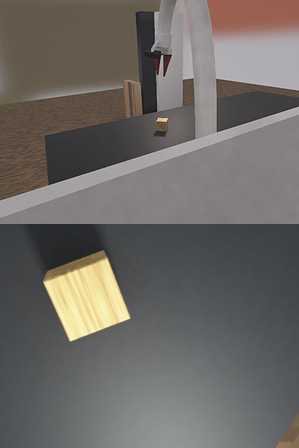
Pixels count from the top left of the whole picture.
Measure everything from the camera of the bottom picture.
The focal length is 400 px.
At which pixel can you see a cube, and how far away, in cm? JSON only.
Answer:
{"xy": [86, 295], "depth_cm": 30.9}

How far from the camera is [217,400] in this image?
1.368 feet

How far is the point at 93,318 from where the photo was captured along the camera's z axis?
12.42 inches

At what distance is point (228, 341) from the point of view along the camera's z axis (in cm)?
39.8

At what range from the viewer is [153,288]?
0.37m

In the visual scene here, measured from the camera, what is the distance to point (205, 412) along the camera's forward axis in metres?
0.42
